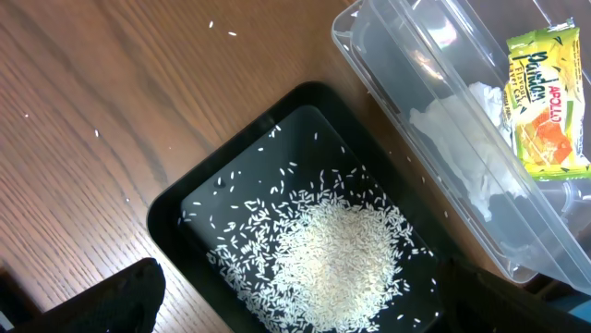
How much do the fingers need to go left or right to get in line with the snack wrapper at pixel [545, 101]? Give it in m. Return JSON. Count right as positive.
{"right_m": 0.215}
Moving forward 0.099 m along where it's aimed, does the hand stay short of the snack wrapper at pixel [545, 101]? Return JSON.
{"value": true}
